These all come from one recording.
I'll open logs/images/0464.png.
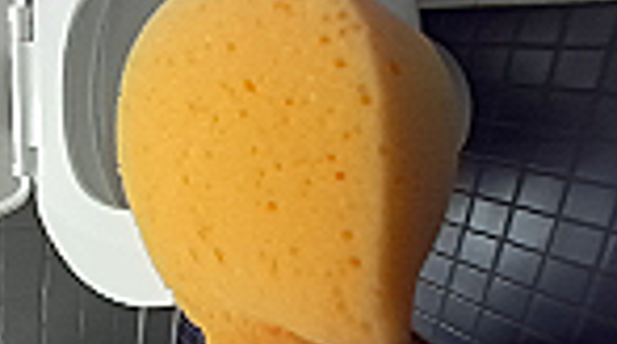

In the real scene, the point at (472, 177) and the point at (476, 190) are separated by 19 mm, point to point.
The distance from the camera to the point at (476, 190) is 535 mm.
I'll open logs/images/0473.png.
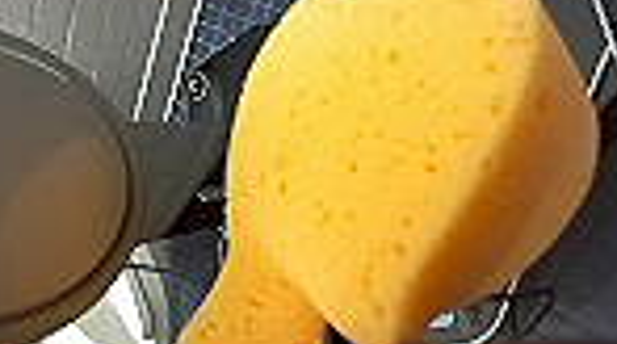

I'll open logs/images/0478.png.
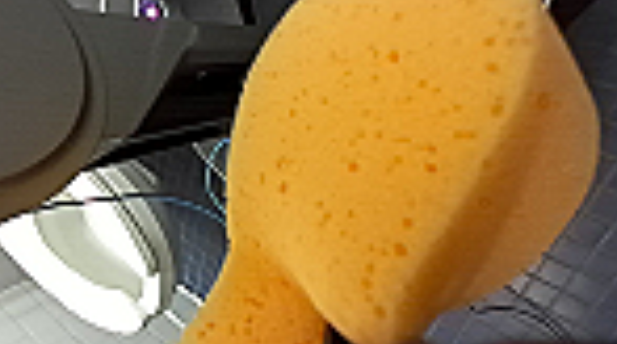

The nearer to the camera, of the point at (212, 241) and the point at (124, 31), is the point at (124, 31).
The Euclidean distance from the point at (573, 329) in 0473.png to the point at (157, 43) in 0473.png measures 1323 mm.
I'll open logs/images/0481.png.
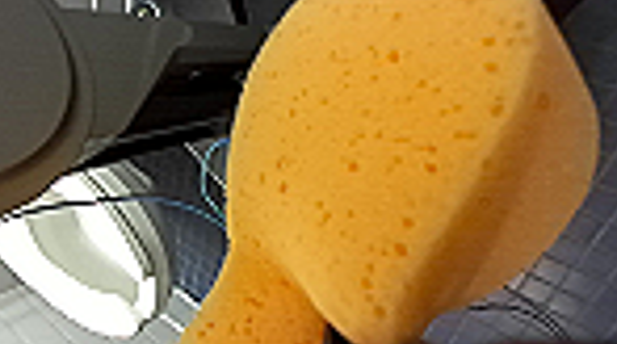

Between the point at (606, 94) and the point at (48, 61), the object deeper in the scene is the point at (606, 94).
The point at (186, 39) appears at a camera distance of 260 mm.
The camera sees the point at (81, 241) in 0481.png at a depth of 858 mm.
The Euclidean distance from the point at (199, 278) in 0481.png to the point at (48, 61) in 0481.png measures 1143 mm.
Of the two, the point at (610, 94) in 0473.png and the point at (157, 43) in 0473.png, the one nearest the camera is the point at (610, 94) in 0473.png.
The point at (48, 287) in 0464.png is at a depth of 796 mm.
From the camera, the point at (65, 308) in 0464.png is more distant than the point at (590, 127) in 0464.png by 382 mm.
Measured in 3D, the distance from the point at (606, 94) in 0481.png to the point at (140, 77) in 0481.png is 711 mm.
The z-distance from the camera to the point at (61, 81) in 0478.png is 149 mm.
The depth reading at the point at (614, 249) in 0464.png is 439 mm.
